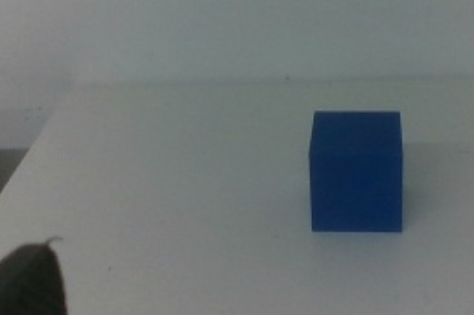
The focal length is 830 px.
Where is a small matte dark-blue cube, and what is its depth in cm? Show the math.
Position in the image: (356, 144)
Opposite edges: (355, 113), (355, 231)
Size in pixels = 231 - 113 = 118 px
Real size ≈ 6.5 cm
Distance = focal length × real size / size in pixels = 830 × 6.5 / 118 = 45.7 cm
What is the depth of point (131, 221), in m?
0.471
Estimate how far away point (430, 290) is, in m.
0.408
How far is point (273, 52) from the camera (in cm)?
62.8
